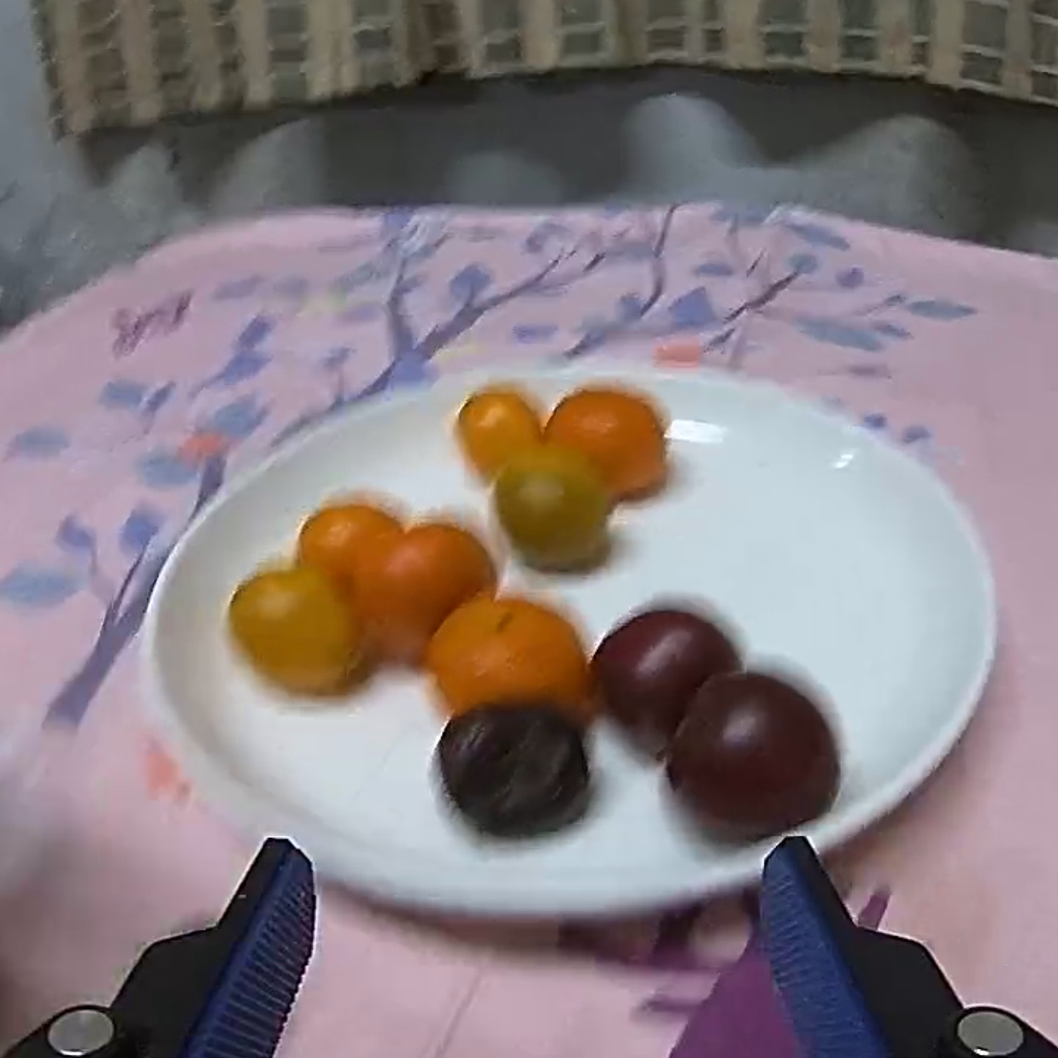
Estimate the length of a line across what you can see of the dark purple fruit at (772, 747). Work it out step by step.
Real size ≈ 3.7 cm
Edge pixels: (671, 784), (830, 727)
Apparent size = sqrt((830 - 671)^2 + (784 - 727)^2) = 169 px
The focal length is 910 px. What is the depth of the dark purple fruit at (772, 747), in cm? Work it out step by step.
Depth = focal length * real size / apparent size = 910 * 3.7 / 169 = 19.9 cm
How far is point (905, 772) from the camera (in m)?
0.187
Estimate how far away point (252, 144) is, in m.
1.071
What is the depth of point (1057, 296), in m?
0.471
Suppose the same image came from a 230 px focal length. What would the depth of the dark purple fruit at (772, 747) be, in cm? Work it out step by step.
Depth = focal length * real size / apparent size = 230 * 3.7 / 169 = 5.0 cm
